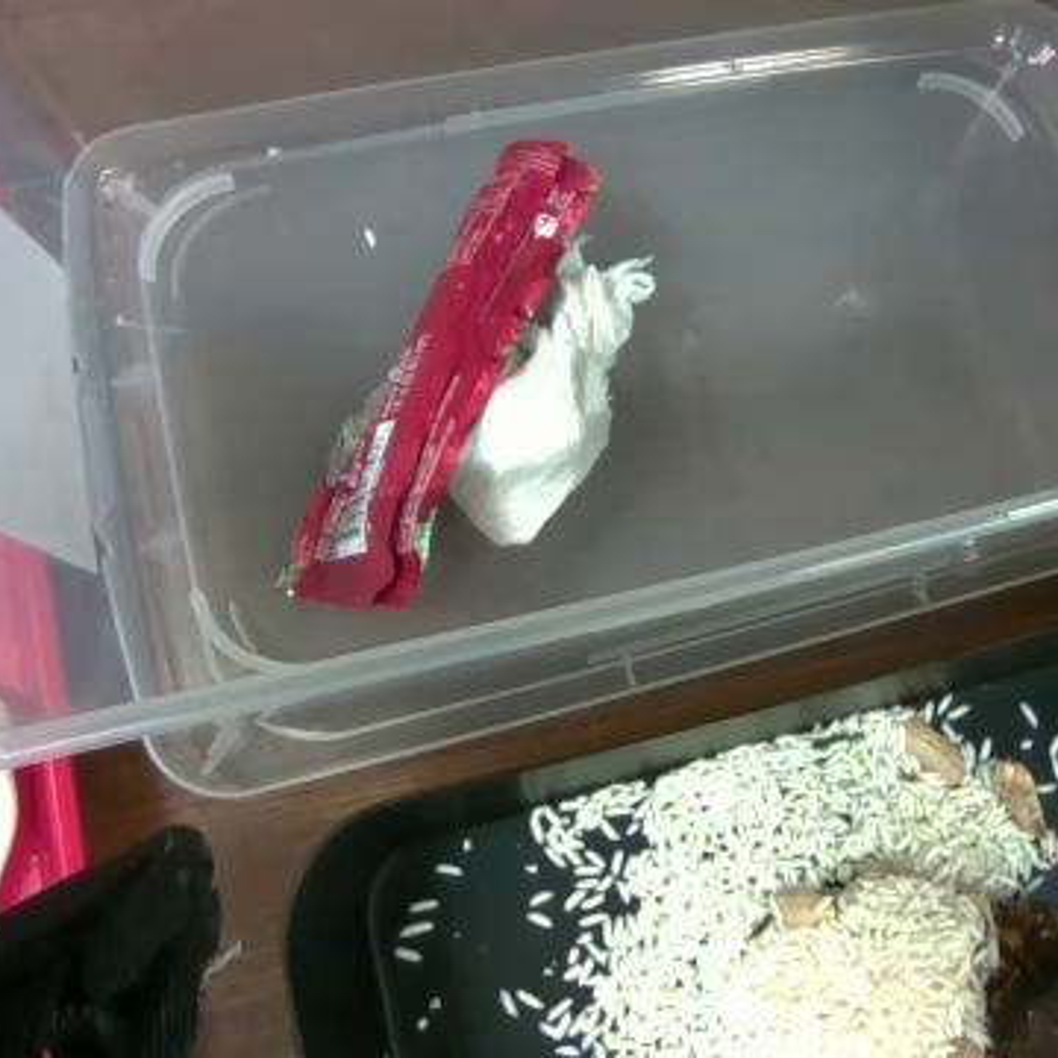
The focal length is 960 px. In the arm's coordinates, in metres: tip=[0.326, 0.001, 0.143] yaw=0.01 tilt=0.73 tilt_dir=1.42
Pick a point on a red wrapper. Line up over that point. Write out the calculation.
Red wrapper: at (360, 553)
Where the gripper would land: (585, 838)
Offset right in the image ≈ -0.053 m
Offset up in the image ≈ 0.060 m
Image right, in the arm's axes = (cos(yaw), sin(yaw)) = (cos(0.01), sin(0.01)) = (1.000, 0.010)
Image up, in the arm's axes = (-sin(yaw), cos(yaw)) = (-0.010, 1.000)
Move = offset right · image right + offset up · image up = -0.053 · (1.000, 0.010) + 0.060 · (-0.010, 1.000) = (-0.054, 0.059) m
Target = tip + move = (0.326, 0.001) + (-0.054, 0.059) = (0.272, 0.060) m
Distance to move = √((-0.054)² + 0.059²) = 0.080 m
Lined up already (within 0.02 m)? 0.080 ≥ 0.02, so no
